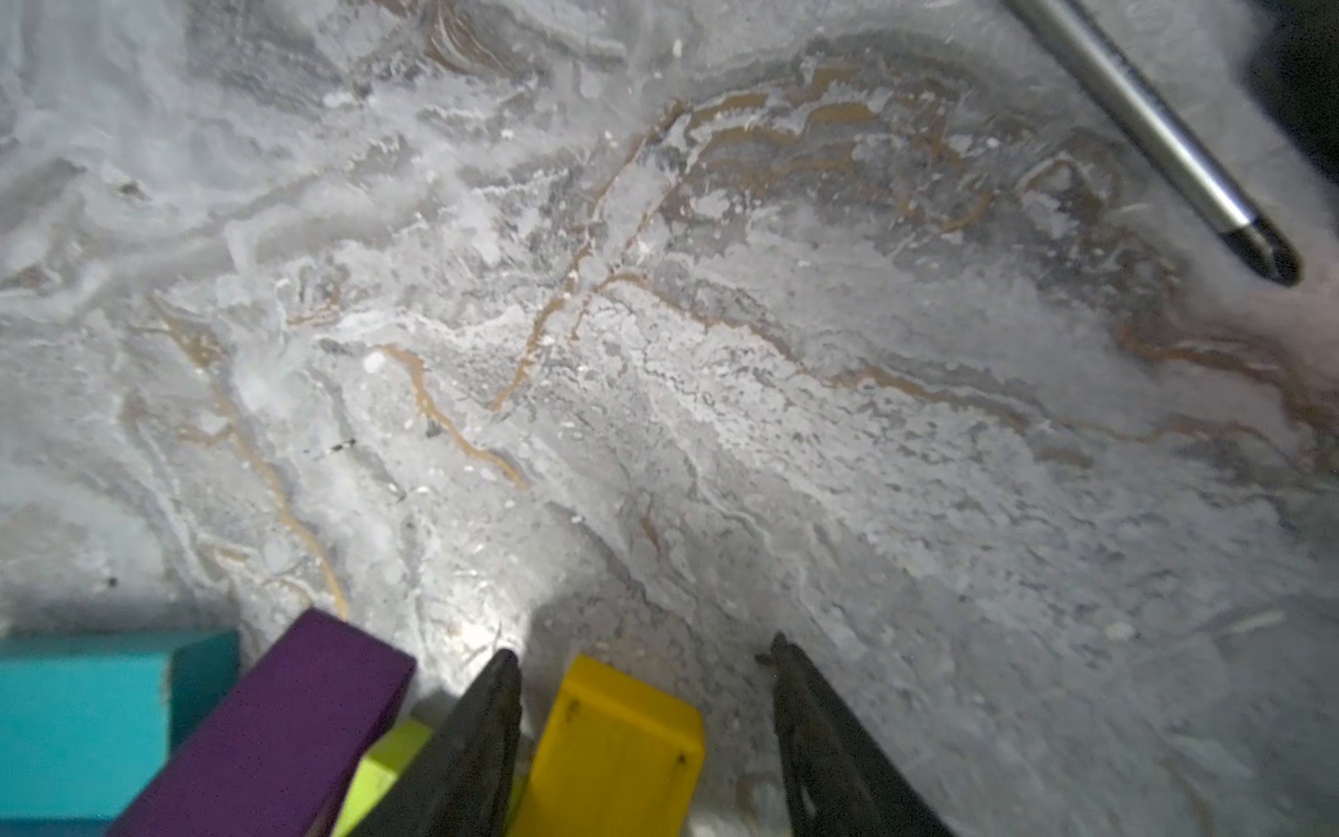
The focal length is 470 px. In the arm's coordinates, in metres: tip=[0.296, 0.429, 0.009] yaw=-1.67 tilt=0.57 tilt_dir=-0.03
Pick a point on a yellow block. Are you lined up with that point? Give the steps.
Yellow block: pixel (616, 747)
Going straight down, the gripper lands at: (651, 676)
Gap right in the picture: about -0.005 m
Gap up in the picture: about -0.006 m
Picture right, in the arm's axes = (cos(yaw), sin(yaw)) = (cos(-1.67), sin(-1.67)) = (-0.099, -0.995)
Picture up, in the arm's axes = (-sin(yaw), cos(yaw)) = (0.995, -0.099)
Move = gap right * picture right + gap up * picture up = -0.005 * (-0.099, -0.995) + (-0.006) * (0.995, -0.099) = (-0.005, 0.006) m
Goal = tip + move = (0.296, 0.429) + (-0.005, 0.006) = (0.291, 0.435) m
Length of the move = sqrt((-0.005)^2 + 0.006^2) = 0.008 m
Lined up (within 0.02 m)? 0.008 < 0.02, so yes
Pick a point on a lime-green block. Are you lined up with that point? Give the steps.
Lime-green block: pixel (377, 768)
Going straight down, the gripper lands at: (651, 676)
Gap right in the picture: about -0.048 m
Gap up in the picture: about -0.011 m
Picture right, in the arm's axes = (cos(yaw), sin(yaw)) = (cos(-1.67), sin(-1.67)) = (-0.099, -0.995)
Picture up, in the arm's axes = (-sin(yaw), cos(yaw)) = (0.995, -0.099)
Move = gap right * picture right + gap up * picture up = -0.048 * (-0.099, -0.995) + (-0.011) * (0.995, -0.099) = (-0.006, 0.049) m
Goal = tip + move = (0.296, 0.429) + (-0.006, 0.049) = (0.290, 0.478) m
Length of the move = sqrt((-0.006)^2 + 0.049^2) = 0.049 m
Lined up (within 0.02 m)? 0.049 >= 0.02, so no
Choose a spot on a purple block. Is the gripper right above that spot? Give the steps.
Purple block: pixel (276, 732)
Going straight down, the gripper lands at: (651, 676)
Gap right in the picture: about -0.068 m
Gap up in the picture: about -0.007 m
Picture right, in the arm's axes = (cos(yaw), sin(yaw)) = (cos(-1.67), sin(-1.67)) = (-0.099, -0.995)
Picture up, in the arm's axes = (-sin(yaw), cos(yaw)) = (0.995, -0.099)
Move = gap right * picture right + gap up * picture up = -0.068 * (-0.099, -0.995) + (-0.007) * (0.995, -0.099) = (0.000, 0.068) m
Goal = tip + move = (0.296, 0.429) + (0.000, 0.068) = (0.296, 0.497) m
Length of the move = sqrt(0.000^2 + 0.068^2) = 0.068 m
Lined up (within 0.02 m)? 0.068 >= 0.02, so no
